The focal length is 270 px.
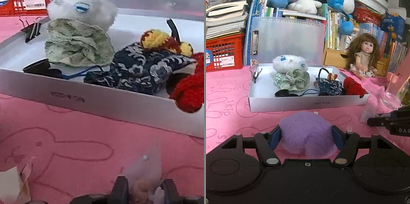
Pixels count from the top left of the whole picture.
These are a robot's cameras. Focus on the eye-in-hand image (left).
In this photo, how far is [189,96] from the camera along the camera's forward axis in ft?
0.66

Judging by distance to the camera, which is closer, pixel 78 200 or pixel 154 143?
pixel 78 200

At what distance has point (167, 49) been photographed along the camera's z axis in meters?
0.28

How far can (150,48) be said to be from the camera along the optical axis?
0.889 ft

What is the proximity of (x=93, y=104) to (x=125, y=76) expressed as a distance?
0.04m

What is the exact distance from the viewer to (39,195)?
18.5 cm

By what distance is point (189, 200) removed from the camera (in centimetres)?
9.0

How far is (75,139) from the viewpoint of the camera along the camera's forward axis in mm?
229

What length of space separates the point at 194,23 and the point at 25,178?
31.6cm

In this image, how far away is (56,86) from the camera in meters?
0.25

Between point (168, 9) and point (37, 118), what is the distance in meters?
0.33

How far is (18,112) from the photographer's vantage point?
0.27 metres

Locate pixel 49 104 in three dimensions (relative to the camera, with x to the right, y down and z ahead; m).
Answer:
(-0.053, 0.002, 0.273)

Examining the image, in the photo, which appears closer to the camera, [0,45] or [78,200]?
[78,200]

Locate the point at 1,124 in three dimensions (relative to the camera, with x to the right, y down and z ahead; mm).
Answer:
(-101, 21, 259)

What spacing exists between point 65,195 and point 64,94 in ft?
0.33

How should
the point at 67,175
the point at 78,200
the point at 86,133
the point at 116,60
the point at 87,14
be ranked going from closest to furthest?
1. the point at 78,200
2. the point at 67,175
3. the point at 86,133
4. the point at 116,60
5. the point at 87,14
